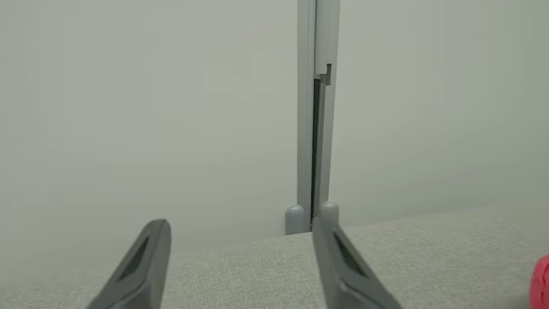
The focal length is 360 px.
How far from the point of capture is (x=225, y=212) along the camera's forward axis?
27.45 inches

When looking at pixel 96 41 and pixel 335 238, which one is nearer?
pixel 335 238

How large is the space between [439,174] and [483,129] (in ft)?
0.40

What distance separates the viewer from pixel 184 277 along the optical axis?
0.32 meters

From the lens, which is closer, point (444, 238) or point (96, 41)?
point (444, 238)

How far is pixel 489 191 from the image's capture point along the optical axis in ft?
2.69

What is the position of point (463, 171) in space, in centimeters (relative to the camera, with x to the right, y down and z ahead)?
(40.2, 3.7, 78.7)

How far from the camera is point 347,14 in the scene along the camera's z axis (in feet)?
2.08

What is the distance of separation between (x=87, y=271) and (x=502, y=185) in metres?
0.85

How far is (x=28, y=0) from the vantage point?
0.52 meters

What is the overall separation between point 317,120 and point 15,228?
0.59 m

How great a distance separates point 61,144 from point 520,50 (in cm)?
85.1

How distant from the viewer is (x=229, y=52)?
0.61 m

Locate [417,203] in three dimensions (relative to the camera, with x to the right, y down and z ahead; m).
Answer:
(0.312, 0.108, 0.792)

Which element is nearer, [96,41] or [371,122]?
[96,41]

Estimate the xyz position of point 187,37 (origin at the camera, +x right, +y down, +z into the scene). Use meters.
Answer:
(-0.137, -0.183, 0.585)

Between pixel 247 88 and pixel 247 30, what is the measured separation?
0.09m

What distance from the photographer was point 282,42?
2.048 ft

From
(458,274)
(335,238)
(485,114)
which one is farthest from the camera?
(485,114)

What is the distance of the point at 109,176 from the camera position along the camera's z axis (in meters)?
0.62

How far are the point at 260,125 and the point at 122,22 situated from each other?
0.897ft

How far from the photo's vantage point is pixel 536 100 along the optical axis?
2.516 ft

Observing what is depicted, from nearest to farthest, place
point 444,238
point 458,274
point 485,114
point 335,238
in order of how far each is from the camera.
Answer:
point 335,238, point 458,274, point 444,238, point 485,114
